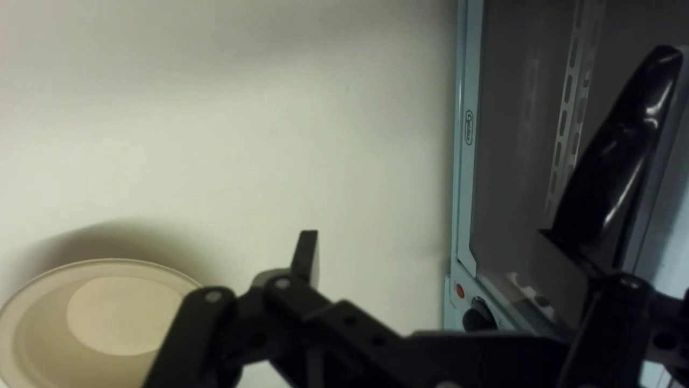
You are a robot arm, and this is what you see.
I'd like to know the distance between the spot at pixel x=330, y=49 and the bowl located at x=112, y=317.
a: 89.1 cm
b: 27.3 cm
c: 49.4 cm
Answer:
b
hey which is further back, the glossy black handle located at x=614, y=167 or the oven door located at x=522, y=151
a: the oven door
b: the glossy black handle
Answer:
a
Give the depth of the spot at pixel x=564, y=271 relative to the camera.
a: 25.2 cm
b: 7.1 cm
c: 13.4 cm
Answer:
c
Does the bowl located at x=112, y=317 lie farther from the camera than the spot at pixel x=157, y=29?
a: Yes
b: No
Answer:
a
